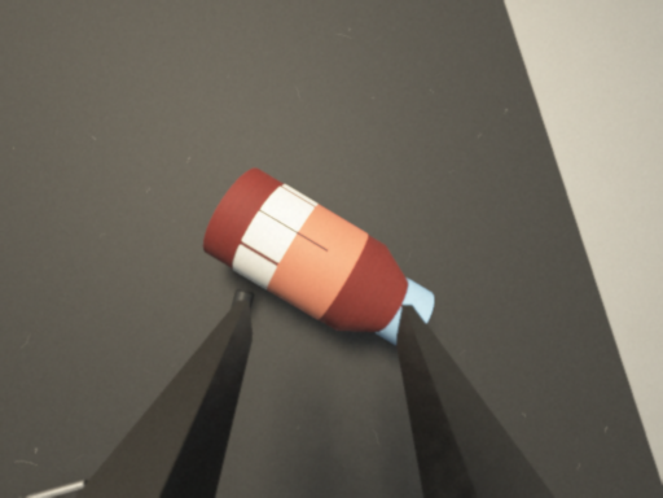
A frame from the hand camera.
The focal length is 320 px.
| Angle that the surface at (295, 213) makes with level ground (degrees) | 26 degrees |
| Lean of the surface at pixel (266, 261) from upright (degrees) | 54 degrees |
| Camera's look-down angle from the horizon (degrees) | 79 degrees |
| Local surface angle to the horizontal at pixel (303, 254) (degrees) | 9 degrees |
